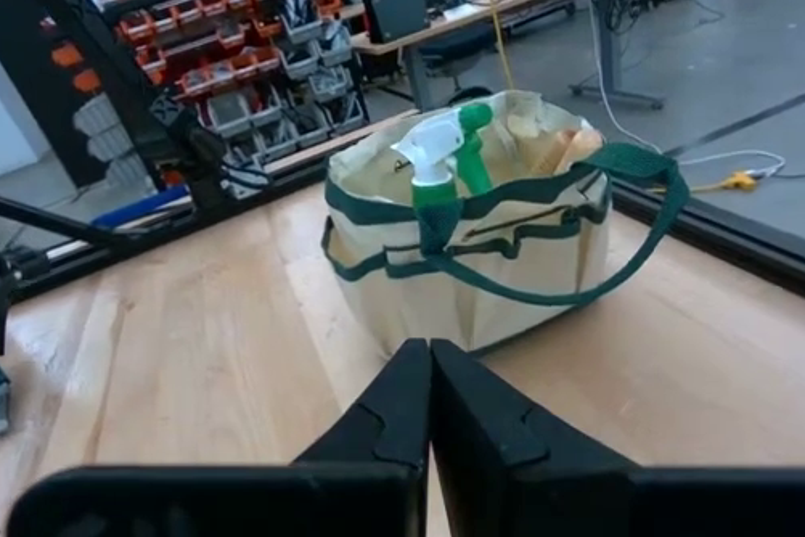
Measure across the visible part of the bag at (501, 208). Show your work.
Real size ≈ 18.1 cm
Opposite edges: (340, 282), (635, 148)
Apparent size = √((635 - 340)² + (282 - 148)²) = 324 px
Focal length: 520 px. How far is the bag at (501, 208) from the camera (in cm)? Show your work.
Depth = focal length · real size / apparent size = 520 · 18.1 / 324 = 29.0 cm
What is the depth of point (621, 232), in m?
0.451
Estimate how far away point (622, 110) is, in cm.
291.7
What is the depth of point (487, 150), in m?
0.399
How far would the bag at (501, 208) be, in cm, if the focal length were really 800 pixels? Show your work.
Depth = focal length · real size / apparent size = 800 · 18.1 / 324 = 44.7 cm
